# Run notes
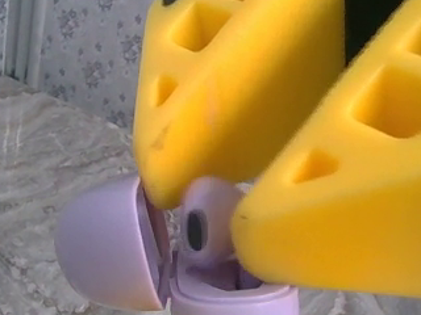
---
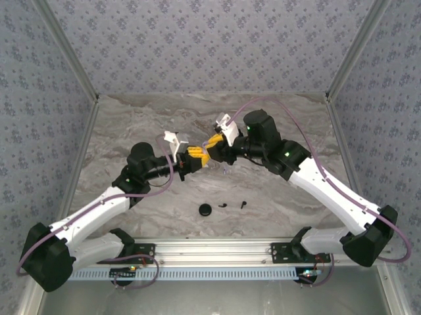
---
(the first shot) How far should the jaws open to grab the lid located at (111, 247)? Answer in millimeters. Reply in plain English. About 15 millimetres, judging by the image.
